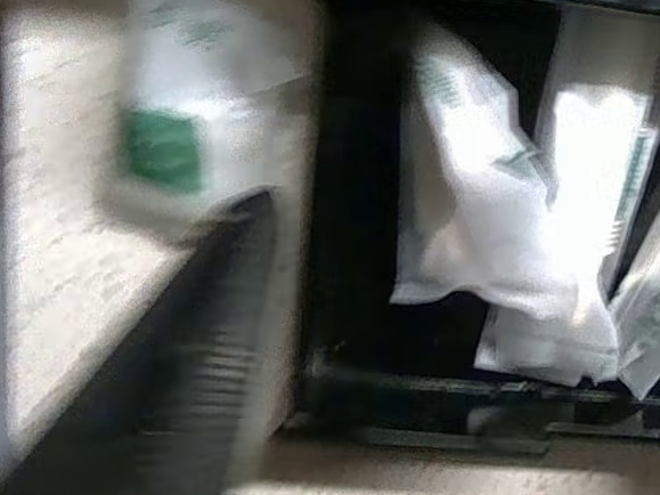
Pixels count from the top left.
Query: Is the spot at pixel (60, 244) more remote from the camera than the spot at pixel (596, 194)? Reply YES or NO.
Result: YES.
